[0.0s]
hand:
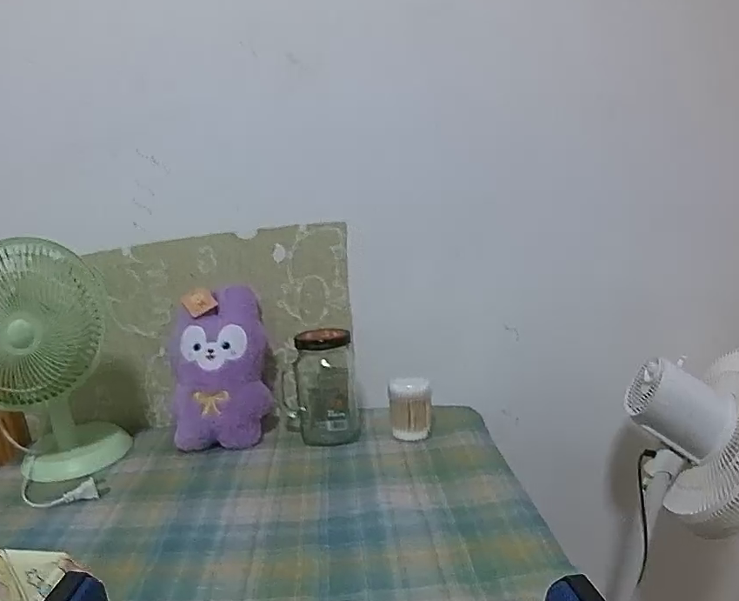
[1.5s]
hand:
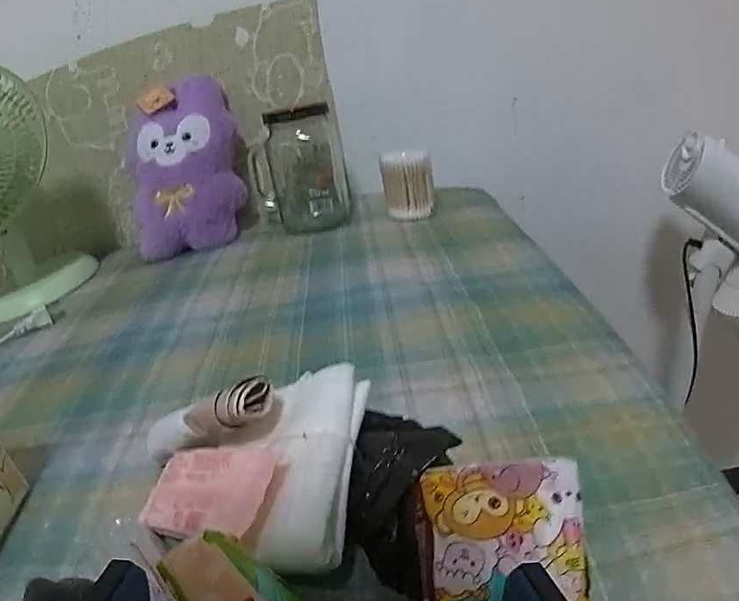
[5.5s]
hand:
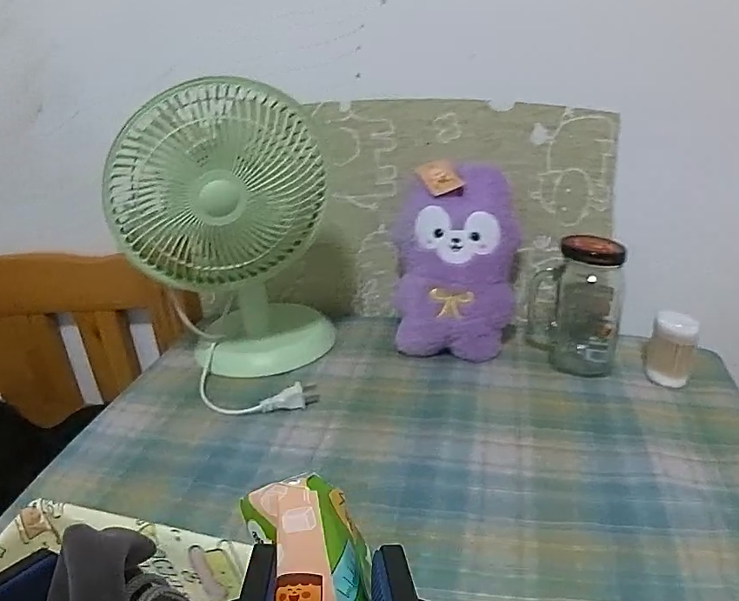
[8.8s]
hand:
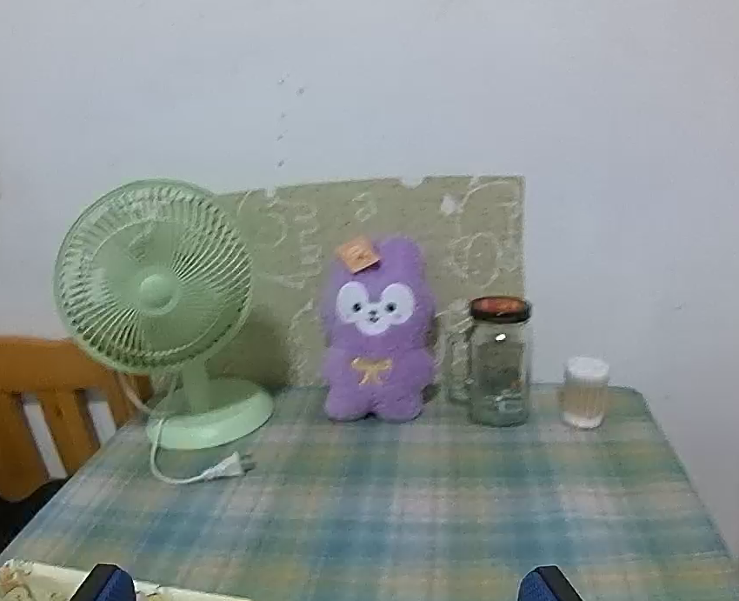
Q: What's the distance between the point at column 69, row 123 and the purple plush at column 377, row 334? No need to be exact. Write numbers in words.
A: five hundred fifty-five millimetres
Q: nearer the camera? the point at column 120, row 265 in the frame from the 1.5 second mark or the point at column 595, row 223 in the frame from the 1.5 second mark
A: the point at column 120, row 265 in the frame from the 1.5 second mark
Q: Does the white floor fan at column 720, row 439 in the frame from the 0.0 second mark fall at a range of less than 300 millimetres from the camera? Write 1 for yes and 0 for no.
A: 0
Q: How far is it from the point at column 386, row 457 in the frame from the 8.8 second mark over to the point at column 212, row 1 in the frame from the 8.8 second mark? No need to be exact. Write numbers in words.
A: six hundred twenty-eight millimetres
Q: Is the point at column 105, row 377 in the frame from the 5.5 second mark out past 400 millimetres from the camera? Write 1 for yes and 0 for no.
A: 1
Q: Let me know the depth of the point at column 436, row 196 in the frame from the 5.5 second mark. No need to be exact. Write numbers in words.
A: five hundred ninety-three millimetres
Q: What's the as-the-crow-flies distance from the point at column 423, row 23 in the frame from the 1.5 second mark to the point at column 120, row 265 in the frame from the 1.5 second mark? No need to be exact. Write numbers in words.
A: four hundred eighty-six millimetres
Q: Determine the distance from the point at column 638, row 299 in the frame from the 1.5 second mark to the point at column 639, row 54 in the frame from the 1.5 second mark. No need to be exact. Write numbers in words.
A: three hundred seventy-seven millimetres
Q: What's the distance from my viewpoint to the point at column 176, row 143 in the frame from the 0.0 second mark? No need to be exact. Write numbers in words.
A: seven hundred twenty-one millimetres
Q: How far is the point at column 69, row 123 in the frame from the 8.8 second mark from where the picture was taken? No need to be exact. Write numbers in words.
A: six hundred eighty-seven millimetres
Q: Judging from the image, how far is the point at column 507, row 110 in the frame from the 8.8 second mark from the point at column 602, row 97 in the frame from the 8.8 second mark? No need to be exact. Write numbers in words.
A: one hundred twenty-eight millimetres
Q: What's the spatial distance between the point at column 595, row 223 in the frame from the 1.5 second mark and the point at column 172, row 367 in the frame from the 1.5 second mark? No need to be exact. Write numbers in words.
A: six hundred twelve millimetres
